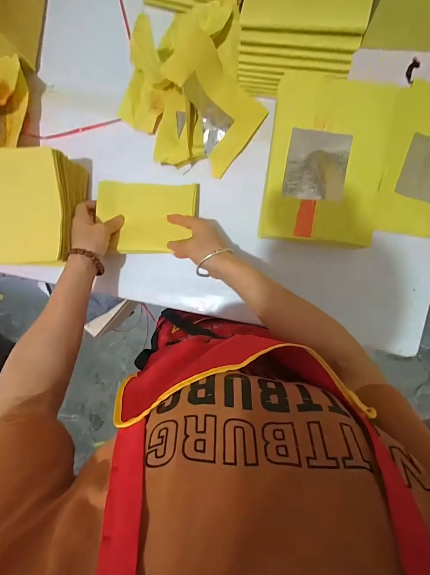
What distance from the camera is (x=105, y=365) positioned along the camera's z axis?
1.389 metres

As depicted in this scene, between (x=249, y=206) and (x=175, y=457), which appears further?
(x=249, y=206)

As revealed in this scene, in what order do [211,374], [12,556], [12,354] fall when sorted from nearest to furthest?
[12,556] < [211,374] < [12,354]

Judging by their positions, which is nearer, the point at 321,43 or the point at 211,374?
the point at 211,374

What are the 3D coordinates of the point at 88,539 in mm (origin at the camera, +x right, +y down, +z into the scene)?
(-71, 141, 152)

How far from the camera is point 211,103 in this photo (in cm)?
43.8

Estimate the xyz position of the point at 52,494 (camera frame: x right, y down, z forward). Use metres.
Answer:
(-0.120, 0.153, 0.202)

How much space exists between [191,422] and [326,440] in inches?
3.63

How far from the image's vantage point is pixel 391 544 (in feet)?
0.461

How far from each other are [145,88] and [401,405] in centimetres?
57.1

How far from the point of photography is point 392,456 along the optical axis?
0.193 metres

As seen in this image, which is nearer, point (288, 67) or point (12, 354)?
point (12, 354)

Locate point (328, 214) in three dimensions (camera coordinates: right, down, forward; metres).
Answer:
(0.166, -0.105, 0.413)

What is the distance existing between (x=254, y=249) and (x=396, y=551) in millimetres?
417

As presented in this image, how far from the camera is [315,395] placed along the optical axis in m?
0.218

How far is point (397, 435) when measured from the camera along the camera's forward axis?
0.244 metres

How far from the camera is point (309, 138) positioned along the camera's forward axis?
42.2cm

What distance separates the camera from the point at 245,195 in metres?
0.493

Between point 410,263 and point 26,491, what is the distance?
1.834ft

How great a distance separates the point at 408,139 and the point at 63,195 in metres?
0.543

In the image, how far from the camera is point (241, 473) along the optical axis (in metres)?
0.170

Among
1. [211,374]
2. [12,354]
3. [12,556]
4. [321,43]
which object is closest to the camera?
[12,556]

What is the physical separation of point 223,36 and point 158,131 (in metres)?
0.180
